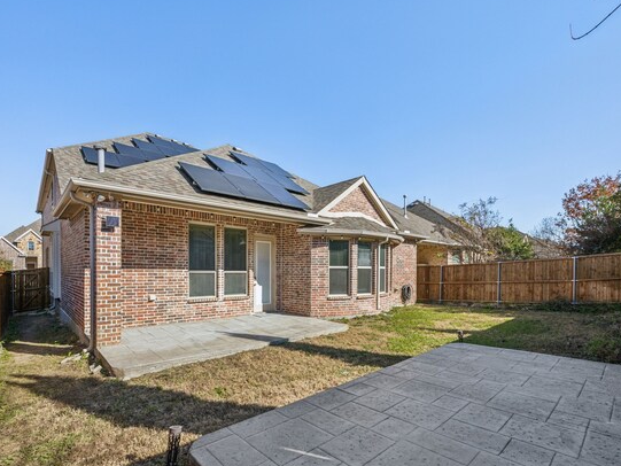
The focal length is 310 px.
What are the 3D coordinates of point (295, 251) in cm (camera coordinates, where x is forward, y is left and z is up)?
(980, 50, -61)

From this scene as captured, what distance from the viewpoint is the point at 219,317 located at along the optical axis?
27.6 feet

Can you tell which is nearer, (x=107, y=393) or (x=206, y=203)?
(x=107, y=393)

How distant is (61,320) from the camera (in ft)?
30.4

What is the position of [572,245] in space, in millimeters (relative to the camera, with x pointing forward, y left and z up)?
(16500, -13676, -640)

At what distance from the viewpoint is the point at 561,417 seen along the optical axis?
304cm

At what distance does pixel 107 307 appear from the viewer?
19.0 ft

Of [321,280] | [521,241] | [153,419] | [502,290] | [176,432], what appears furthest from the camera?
[521,241]

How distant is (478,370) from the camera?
4.52 m

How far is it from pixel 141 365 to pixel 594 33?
6.97 metres

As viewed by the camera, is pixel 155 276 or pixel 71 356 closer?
pixel 71 356

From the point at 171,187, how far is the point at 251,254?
312cm

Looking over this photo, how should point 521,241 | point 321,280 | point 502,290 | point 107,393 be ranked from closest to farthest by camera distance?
point 107,393 < point 321,280 < point 502,290 < point 521,241

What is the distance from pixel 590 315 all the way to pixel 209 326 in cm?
1210

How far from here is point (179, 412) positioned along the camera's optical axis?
11.7 ft

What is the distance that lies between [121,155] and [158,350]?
6.95 meters

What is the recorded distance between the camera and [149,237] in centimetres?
741

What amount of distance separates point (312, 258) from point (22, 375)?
6754 millimetres

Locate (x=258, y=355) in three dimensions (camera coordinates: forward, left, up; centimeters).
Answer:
(573, 98, -230)

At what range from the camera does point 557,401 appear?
3.43 m

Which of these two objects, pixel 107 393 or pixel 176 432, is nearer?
pixel 176 432

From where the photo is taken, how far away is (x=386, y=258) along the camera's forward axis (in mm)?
11574

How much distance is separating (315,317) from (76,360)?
19.2ft
